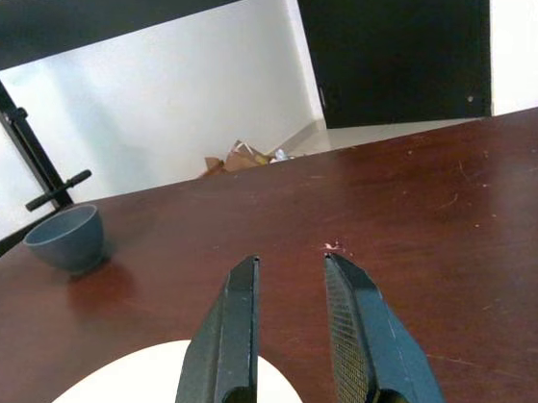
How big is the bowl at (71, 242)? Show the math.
Real size ≈ 8.3 cm
Edges: (40, 258), (102, 227)
Size in pixels = √((102 − 40)² + (258 − 227)²) = 69 px
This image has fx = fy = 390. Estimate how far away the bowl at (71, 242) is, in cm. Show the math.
Distance from the camera = focal length × real size / size in pixels = 390 × 8.3 / 69 = 46.9 cm
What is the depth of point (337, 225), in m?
0.405
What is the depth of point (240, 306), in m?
0.079
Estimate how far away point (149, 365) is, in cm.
29.4
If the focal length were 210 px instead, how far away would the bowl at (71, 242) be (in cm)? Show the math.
Distance from the camera = focal length × real size / size in pixels = 210 × 8.3 / 69 = 25.3 cm
